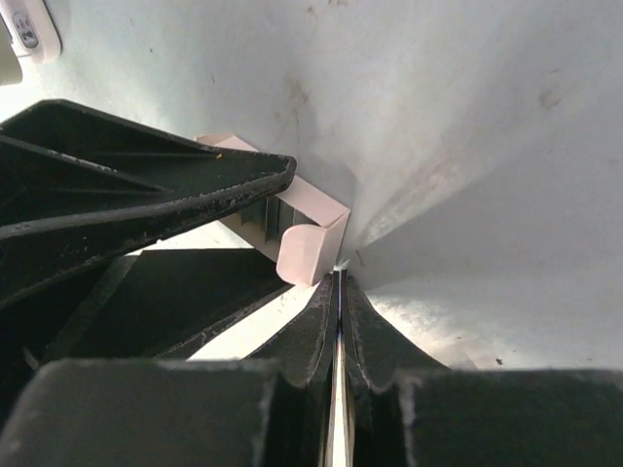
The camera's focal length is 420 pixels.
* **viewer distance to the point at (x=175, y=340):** 13.1 cm
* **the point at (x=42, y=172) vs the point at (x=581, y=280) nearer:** The point at (x=581, y=280)
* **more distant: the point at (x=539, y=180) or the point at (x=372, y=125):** The point at (x=372, y=125)
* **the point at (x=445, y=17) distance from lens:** 8.8 cm
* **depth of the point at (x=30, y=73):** 25.1 cm
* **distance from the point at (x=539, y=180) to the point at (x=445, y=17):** 4.1 cm
